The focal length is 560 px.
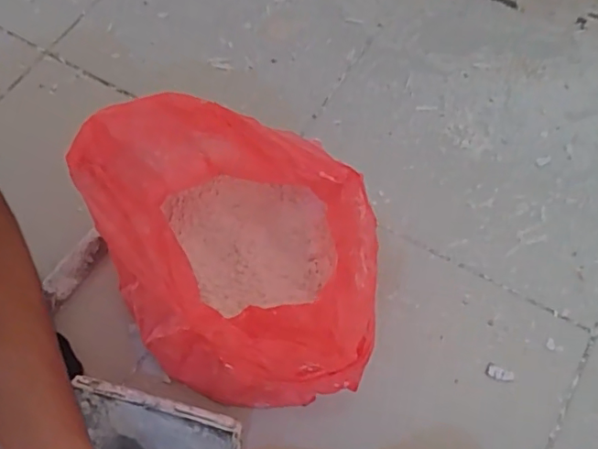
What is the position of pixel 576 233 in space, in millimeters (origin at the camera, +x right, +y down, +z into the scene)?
(239, 8, 488)

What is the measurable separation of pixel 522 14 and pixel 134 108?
1.406ft

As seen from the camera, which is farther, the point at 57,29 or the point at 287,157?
the point at 57,29

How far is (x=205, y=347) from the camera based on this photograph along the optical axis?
399 mm

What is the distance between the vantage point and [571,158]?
520 millimetres

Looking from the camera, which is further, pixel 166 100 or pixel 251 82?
pixel 251 82

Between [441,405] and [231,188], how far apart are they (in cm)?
24.6

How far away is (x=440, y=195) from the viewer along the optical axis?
1.666ft

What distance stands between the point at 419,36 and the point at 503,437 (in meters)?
0.397

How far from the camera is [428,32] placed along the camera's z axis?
1.937 feet

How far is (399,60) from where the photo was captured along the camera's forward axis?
1.886ft

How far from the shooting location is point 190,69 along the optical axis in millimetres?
590

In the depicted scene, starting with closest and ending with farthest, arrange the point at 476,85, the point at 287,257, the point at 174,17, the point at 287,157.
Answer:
the point at 287,157 → the point at 287,257 → the point at 476,85 → the point at 174,17

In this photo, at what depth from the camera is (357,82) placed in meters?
0.564

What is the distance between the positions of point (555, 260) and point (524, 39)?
24.4cm

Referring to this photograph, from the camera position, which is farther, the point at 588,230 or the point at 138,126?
the point at 588,230

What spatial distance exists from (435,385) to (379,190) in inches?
6.94

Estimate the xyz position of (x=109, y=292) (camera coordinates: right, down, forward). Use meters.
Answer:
(-0.163, 0.059, 0.474)

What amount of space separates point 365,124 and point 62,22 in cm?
37.2

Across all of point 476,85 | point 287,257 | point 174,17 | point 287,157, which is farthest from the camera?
point 174,17

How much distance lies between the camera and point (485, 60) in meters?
0.576

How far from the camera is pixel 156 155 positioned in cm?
39.1

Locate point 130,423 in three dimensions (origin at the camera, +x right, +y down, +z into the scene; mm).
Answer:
(-117, 139, 386)
